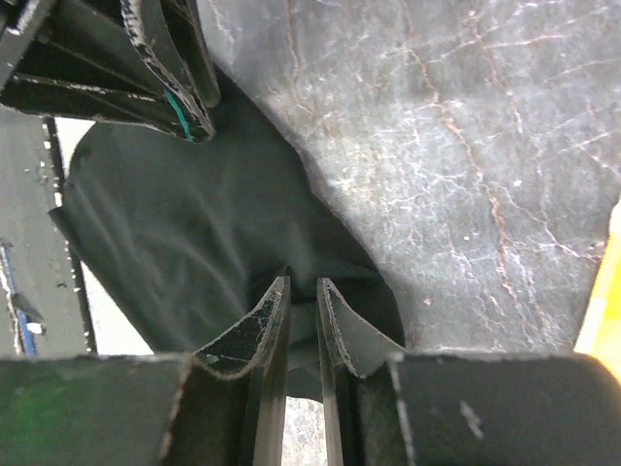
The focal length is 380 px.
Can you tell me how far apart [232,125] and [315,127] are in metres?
0.04

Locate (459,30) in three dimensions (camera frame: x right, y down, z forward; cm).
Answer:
(5.8, -7.9, 14.5)

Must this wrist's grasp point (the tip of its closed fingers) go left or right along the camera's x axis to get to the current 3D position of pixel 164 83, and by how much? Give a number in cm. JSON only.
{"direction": "left", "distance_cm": 4.6}

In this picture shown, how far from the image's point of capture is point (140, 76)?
0.414 ft

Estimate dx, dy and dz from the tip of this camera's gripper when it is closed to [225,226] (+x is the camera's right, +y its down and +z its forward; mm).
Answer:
(-41, -24, 46)

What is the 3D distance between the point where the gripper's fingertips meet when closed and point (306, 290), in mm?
33

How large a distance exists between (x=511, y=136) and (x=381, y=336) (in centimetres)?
10.4

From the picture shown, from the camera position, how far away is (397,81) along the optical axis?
6.18 inches

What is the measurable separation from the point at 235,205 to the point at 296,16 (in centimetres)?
9.1

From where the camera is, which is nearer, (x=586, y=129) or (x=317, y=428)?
(x=586, y=129)

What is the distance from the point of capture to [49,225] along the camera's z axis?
0.823 ft

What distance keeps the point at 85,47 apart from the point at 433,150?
12.9 cm

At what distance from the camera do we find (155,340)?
0.753ft

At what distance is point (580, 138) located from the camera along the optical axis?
13.9 centimetres

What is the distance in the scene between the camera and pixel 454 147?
155mm

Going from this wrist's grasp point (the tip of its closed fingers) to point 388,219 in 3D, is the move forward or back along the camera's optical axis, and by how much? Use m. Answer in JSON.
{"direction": "forward", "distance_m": 0.022}

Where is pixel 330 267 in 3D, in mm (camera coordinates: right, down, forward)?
(10, 15, 175)

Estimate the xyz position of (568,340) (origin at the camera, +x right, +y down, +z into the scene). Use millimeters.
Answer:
(107, 44, 155)

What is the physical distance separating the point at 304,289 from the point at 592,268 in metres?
0.12

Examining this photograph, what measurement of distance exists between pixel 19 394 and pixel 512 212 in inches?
6.39

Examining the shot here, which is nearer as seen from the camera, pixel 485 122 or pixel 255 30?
pixel 485 122

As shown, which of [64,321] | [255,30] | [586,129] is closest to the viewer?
[586,129]

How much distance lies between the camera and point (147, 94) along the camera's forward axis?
13.6cm

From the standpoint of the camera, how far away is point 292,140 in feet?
0.58

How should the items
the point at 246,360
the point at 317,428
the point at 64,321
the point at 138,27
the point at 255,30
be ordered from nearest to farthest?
the point at 246,360
the point at 138,27
the point at 255,30
the point at 317,428
the point at 64,321

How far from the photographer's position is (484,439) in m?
0.03
